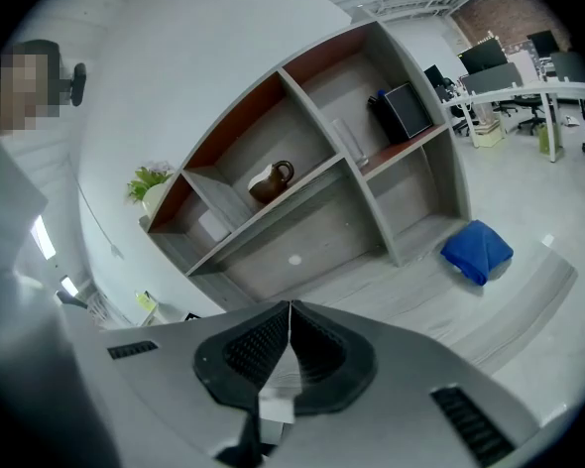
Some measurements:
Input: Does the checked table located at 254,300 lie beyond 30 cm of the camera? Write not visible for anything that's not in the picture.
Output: not visible
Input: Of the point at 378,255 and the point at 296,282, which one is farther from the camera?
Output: The point at 296,282.
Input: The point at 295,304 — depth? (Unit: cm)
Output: 10.2 cm.
